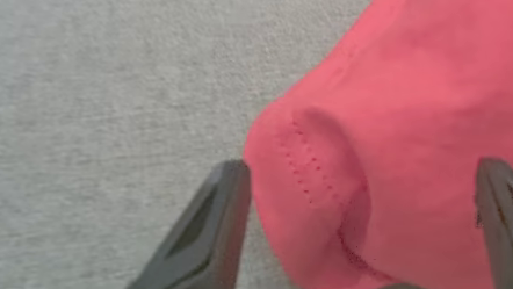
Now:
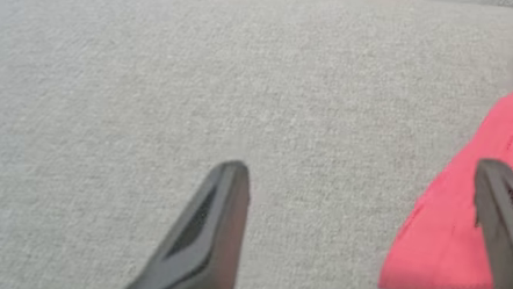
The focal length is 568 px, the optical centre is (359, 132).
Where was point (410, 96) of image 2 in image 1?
[1, 184]
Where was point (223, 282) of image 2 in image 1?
on the gripper
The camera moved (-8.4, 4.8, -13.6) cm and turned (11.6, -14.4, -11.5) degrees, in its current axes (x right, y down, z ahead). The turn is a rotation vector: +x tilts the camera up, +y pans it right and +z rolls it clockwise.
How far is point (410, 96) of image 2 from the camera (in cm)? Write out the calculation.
Match in image 1: (1, 184)
Lens distortion: too large to triangulate
Depth by eye: about 29.4 cm
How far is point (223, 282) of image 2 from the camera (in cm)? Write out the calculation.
Match in image 1: it moves with the camera, so can't triangulate
Depth by eye: about 8.5 cm
